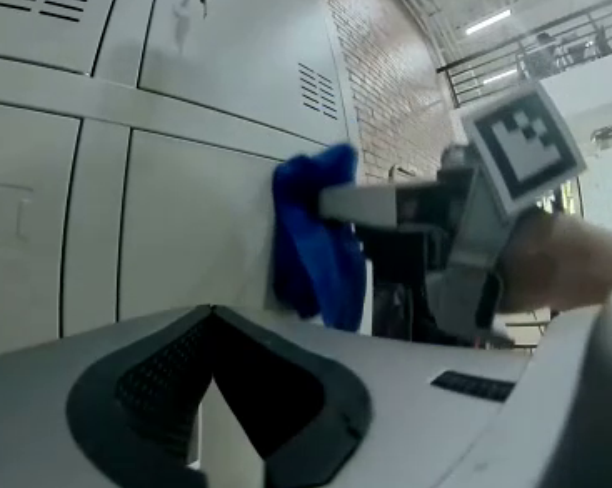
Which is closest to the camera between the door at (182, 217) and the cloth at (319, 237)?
In this photo, of the door at (182, 217) and the cloth at (319, 237), the one closer to the camera is the door.
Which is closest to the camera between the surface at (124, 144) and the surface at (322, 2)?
In this photo, of the surface at (124, 144) and the surface at (322, 2), the one closer to the camera is the surface at (124, 144).
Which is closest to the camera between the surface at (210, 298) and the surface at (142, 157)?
In this photo, of the surface at (210, 298) and the surface at (142, 157), the one closer to the camera is the surface at (142, 157).
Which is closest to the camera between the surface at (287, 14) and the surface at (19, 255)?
In this photo, of the surface at (287, 14) and the surface at (19, 255), the one closer to the camera is the surface at (19, 255).
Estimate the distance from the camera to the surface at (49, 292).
Judging by eye, the surface at (49, 292) is 8.7 cm from the camera.
